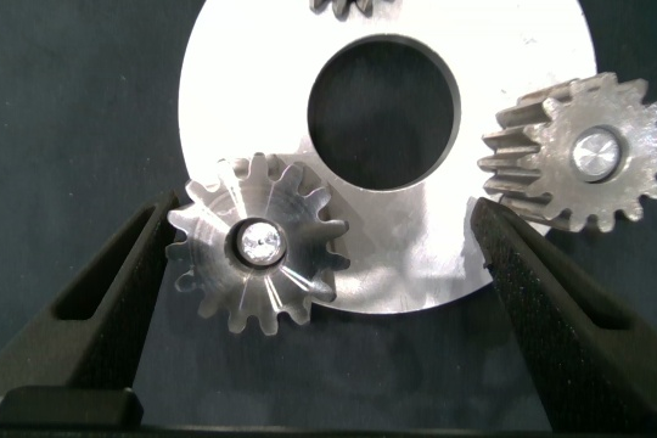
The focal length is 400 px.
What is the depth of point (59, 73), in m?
0.143
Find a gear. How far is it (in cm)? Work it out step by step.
Position in the image: (578, 159)
Edge pixels: (563, 84), (603, 231)
Size in pixels = √((603 - 563)² + (231 - 84)²) = 152 px
Real size ≈ 4.2 cm
Distance = focal length · real size / size in pixels = 400 · 4.2 / 152 = 11.1 cm
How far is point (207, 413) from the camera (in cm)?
15.8
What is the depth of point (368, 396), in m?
0.155
